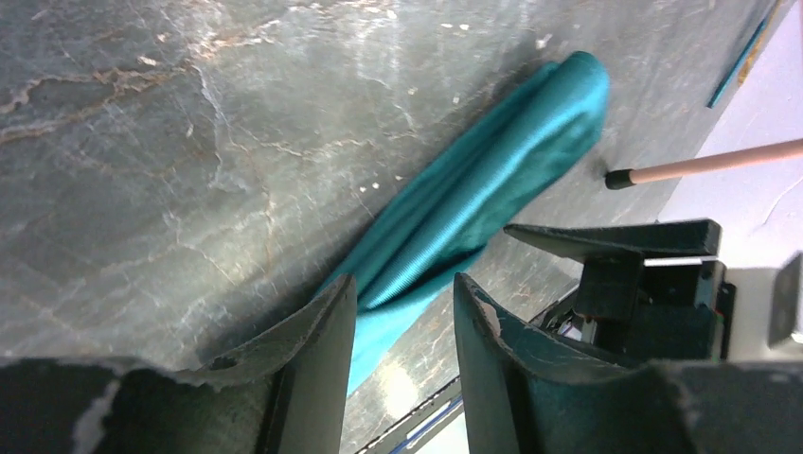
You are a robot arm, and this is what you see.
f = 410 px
how much distance between gripper fingers and the cloth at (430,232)
Measure in centimeters. 5.2 cm
